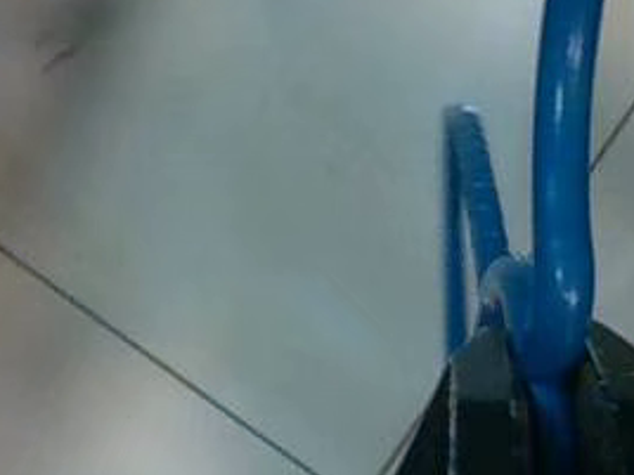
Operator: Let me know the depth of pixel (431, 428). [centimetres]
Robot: Seen from the camera, pixel (431, 428) lies at a depth of 8.3 cm.
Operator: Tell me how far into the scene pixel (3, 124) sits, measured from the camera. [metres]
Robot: Pixel (3, 124) lies at roughly 0.851 m from the camera.
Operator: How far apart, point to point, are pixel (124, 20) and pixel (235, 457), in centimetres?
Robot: As the crow flies, pixel (124, 20) to pixel (235, 457) is 39.2 cm.
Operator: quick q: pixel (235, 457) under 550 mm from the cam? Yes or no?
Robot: No.
